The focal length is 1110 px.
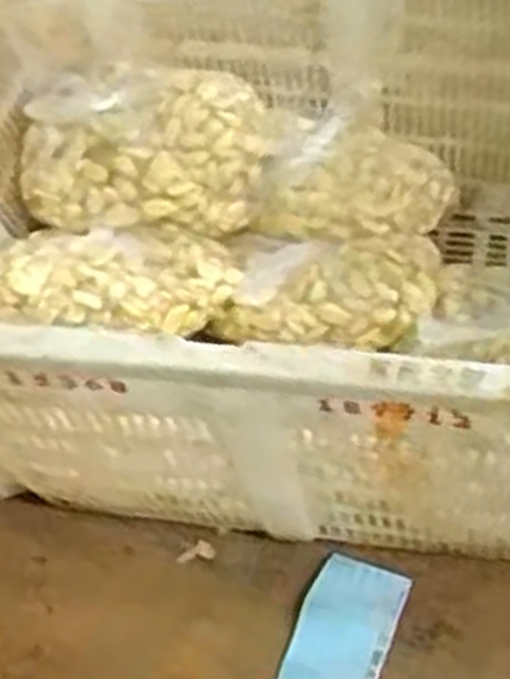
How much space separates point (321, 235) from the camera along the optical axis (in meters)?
1.050

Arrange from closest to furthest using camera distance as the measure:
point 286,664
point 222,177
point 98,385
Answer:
point 98,385 < point 286,664 < point 222,177

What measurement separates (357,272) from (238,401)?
0.330 metres

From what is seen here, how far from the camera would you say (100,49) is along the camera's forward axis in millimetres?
1128

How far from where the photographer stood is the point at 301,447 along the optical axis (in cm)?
75.5

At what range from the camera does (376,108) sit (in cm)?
110.5

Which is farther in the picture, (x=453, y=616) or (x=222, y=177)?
(x=222, y=177)

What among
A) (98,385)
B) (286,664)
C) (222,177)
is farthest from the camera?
(222,177)

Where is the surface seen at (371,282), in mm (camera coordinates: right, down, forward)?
(106, -52, 998)

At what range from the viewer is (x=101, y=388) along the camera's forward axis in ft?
2.418

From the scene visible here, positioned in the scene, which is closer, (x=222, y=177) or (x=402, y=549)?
(x=402, y=549)

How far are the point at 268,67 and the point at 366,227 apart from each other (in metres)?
0.194

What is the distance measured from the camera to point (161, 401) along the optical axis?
0.725 metres

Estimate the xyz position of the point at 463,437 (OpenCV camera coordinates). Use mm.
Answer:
(132, 62, 698)

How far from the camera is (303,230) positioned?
105.9cm

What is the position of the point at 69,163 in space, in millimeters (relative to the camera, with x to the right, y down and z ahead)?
(-174, -167, 1068)

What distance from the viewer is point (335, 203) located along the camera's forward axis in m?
1.054

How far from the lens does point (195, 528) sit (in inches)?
38.79

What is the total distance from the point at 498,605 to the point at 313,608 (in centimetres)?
15.4

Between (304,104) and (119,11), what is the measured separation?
0.197 meters

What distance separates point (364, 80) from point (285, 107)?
0.084m

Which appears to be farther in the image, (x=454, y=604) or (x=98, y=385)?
(x=454, y=604)

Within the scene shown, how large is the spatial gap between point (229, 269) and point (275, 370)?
410 mm
